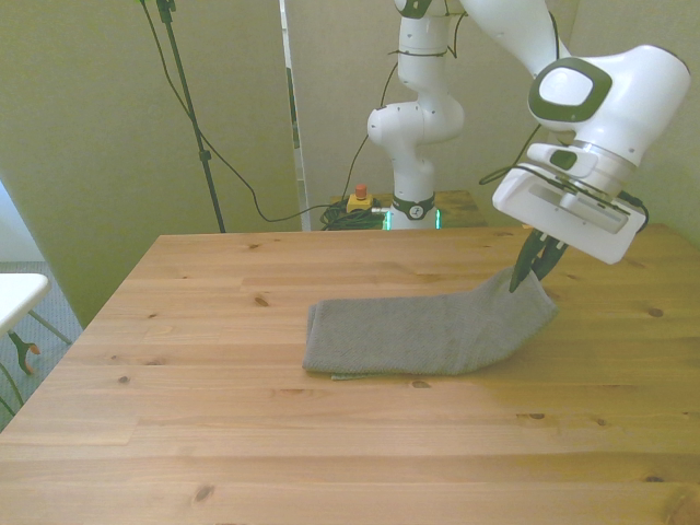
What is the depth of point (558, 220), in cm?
58.7
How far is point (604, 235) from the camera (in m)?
0.589
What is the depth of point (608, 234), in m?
0.589
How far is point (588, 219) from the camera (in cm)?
58.4
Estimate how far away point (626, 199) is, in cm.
58.6
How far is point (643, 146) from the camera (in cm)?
53.7
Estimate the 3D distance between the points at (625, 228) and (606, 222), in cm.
2.5
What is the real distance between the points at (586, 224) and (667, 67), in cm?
20.2
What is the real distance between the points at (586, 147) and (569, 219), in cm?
9.6
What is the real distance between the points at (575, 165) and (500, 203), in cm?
10.1
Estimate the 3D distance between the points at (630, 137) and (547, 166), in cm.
9.8
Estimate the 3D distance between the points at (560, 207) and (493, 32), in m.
0.329
